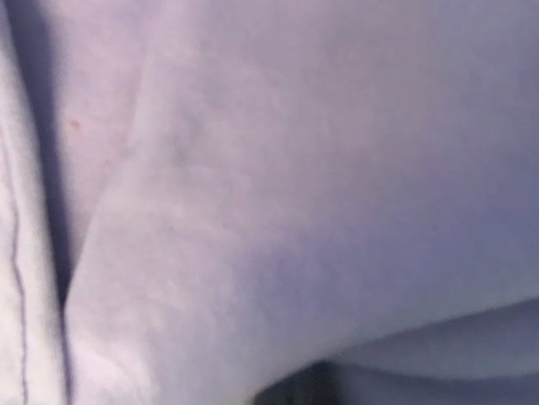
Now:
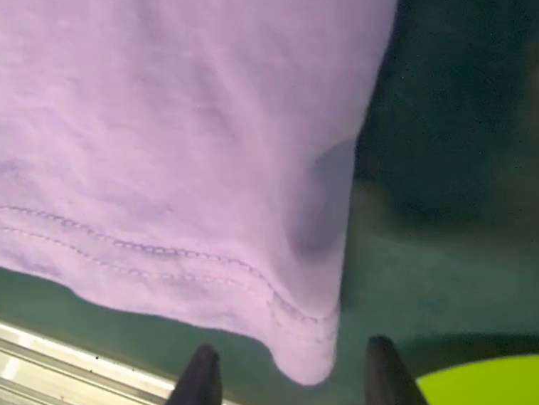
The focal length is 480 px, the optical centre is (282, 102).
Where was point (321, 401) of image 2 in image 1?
out of view
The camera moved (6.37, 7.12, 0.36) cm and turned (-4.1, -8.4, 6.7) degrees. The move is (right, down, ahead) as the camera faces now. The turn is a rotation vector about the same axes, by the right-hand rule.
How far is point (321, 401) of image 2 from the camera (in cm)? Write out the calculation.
In image 1: out of view, so can't triangulate
Depth by eye ≈ 14.8 cm
